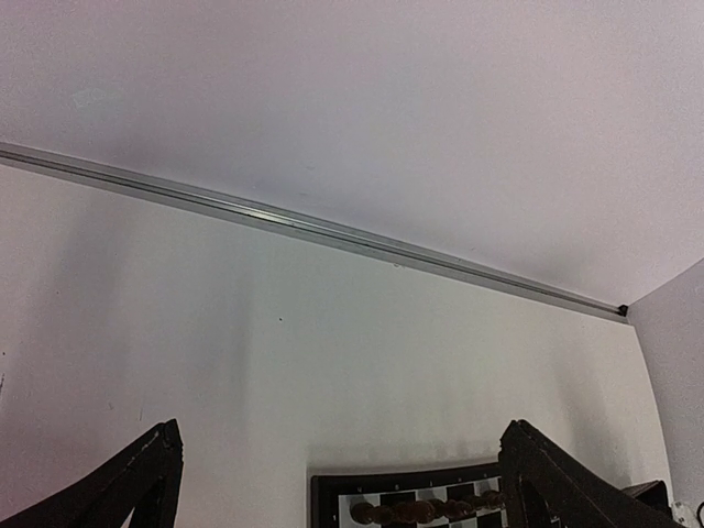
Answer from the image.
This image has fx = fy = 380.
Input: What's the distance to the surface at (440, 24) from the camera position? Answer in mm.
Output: 224
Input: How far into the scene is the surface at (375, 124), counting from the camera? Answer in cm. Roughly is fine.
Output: 30
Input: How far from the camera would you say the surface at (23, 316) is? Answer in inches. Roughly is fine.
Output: 8
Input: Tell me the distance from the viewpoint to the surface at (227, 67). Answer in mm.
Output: 245
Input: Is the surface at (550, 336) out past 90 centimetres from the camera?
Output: no
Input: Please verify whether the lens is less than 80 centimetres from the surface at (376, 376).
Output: yes
